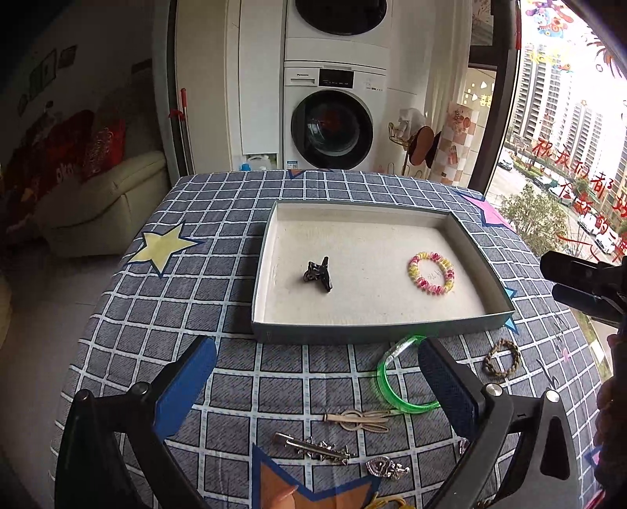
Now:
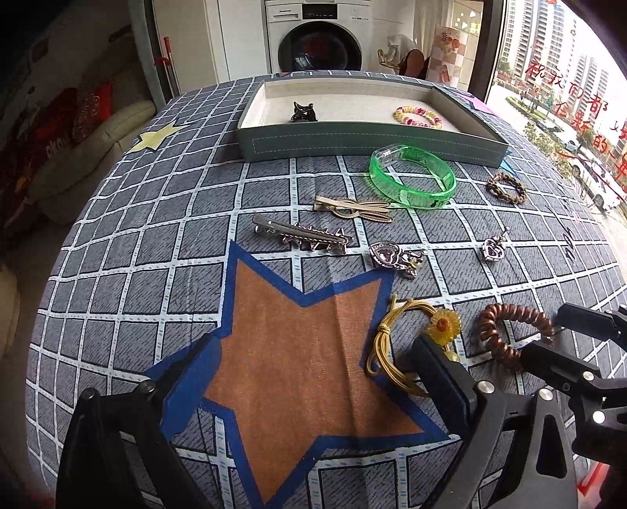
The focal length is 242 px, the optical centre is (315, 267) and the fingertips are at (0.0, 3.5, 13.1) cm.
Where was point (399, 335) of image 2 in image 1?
out of view
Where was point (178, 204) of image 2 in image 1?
[195, 383]
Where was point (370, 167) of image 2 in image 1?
[378, 375]
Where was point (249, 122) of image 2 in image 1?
[261, 288]
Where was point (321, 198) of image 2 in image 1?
[332, 416]
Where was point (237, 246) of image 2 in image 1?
[259, 449]
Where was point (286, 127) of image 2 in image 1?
[302, 329]
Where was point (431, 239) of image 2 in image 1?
[418, 443]
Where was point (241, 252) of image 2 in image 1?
[263, 456]
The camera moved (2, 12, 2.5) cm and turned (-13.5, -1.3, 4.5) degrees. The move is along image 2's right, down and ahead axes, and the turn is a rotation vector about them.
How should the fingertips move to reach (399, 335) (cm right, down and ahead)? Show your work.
Same point in image 1: out of view, so can't triangulate
Depth by eye ≈ 11.8 cm
Right of the camera ≈ 4.4 cm
Down from the camera ≈ 3.5 cm
From the fingertips = (right, down, depth) − fingertips = (4.4, 3.5, 11.8) − (0.0, 3.5, 13.1) = (4.4, 0.0, -1.3) cm
If I closed now, would that point be between the fingertips? maybe
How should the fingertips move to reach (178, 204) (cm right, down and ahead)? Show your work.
Same point in image 1: (195, 383)
Lens distortion: too large to triangulate
Depth by eye ≈ 17.8 cm
Right of the camera ≈ -11.7 cm
Down from the camera ≈ -5.4 cm
From the fingertips = (right, down, depth) − fingertips = (-11.7, -5.4, 17.8) − (0.0, 3.5, 13.1) = (-11.7, -8.9, 4.7) cm
If I closed now, would that point be between the fingertips? no
